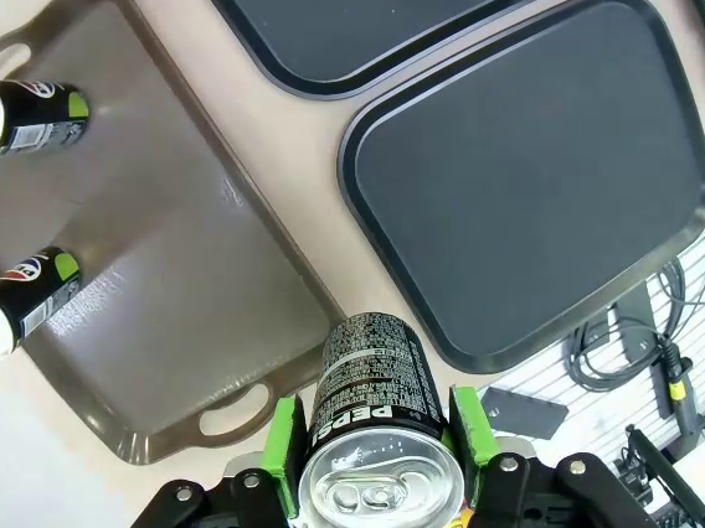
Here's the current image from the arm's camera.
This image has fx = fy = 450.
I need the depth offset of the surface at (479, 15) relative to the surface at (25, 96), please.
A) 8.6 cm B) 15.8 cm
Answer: A) 8.6 cm
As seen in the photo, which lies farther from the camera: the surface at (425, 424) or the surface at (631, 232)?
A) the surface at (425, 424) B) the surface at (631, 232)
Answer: B) the surface at (631, 232)
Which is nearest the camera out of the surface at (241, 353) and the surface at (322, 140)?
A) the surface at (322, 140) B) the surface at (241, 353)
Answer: A) the surface at (322, 140)
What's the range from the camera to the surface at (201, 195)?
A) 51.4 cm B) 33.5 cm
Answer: B) 33.5 cm
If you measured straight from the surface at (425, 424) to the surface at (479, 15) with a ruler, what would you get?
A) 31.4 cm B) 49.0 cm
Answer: A) 31.4 cm
